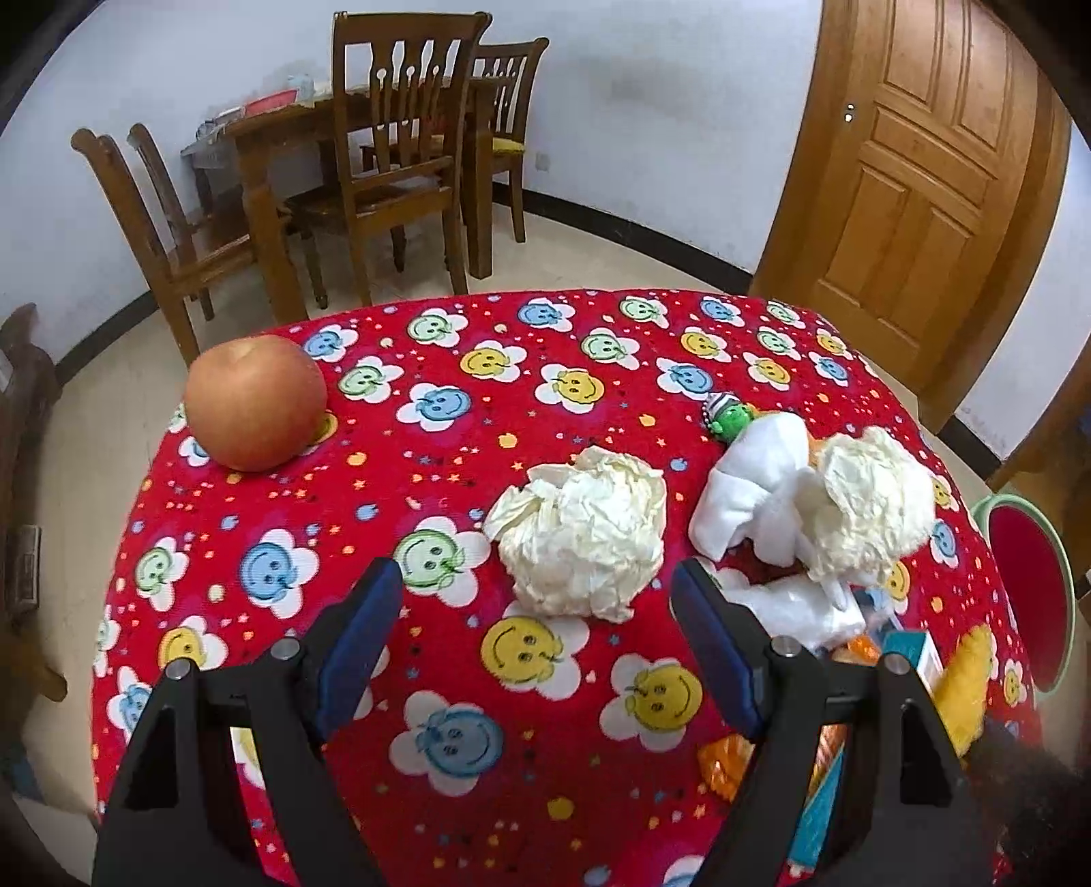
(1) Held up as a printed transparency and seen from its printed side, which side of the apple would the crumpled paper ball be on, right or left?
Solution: right
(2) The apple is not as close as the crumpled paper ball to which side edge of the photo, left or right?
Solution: right
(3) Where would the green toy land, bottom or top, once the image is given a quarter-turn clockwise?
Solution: bottom
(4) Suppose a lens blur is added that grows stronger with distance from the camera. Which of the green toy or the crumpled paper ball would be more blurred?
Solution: the green toy
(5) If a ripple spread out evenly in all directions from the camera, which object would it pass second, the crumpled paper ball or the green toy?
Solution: the green toy
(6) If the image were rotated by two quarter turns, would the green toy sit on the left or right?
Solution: left
